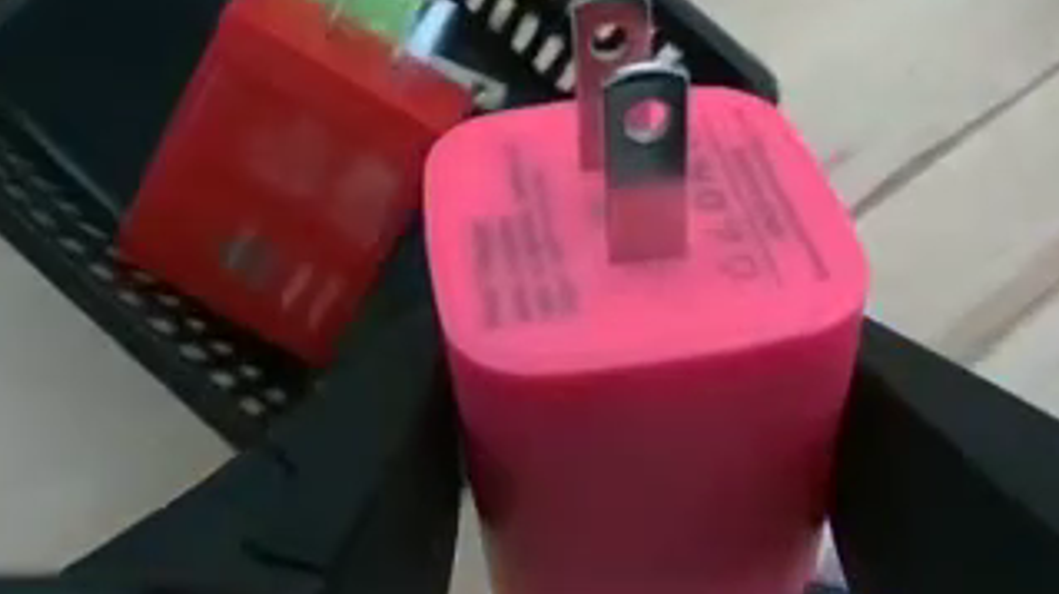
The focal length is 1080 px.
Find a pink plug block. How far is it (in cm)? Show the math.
Pixel: (635, 366)
Edges: (446, 348), (864, 269)
Size in the image = sqrt((864 - 446)**2 + (348 - 269)**2) = 425 px
Real size ~ 3.1 cm
Distance = focal length * real size / size in the image = 1080 * 3.1 / 425 = 7.9 cm
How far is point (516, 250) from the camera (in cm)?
8.2
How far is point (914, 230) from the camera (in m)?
0.260
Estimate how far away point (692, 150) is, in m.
0.090
